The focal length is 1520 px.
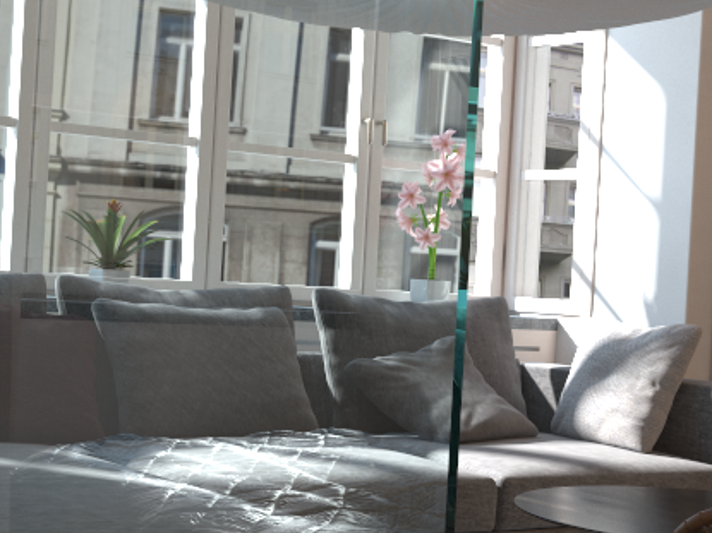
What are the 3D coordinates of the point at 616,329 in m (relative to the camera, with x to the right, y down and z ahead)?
(0.85, 0.21, 5.05)

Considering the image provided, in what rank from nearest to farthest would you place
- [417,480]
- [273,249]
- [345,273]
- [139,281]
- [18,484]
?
[417,480] → [345,273] → [273,249] → [139,281] → [18,484]

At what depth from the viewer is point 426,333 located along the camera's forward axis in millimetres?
1059

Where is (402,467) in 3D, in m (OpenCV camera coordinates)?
(0.03, 0.14, 1.07)

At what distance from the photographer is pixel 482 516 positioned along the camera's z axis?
161 inches

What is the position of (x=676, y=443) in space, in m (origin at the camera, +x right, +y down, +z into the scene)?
(1.01, 0.56, 4.89)

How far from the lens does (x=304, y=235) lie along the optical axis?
119 cm

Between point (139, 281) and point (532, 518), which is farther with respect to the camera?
point (532, 518)

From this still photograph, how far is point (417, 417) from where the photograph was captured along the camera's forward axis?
1.06 m

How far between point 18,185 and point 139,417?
0.38 metres

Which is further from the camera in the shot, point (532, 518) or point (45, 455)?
point (532, 518)

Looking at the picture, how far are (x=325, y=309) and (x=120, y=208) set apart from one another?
353mm

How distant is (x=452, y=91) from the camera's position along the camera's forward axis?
41.3 inches

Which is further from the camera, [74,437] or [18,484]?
[18,484]

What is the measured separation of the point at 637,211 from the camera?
5608 mm

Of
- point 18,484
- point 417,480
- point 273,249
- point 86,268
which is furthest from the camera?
point 18,484

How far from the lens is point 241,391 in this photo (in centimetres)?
125

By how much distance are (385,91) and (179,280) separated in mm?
321

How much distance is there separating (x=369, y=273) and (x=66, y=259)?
0.51m

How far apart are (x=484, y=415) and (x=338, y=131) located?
3612 mm

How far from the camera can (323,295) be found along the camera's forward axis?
1.16 meters

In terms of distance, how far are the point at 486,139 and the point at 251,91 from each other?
32653mm

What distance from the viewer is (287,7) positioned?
1.22m
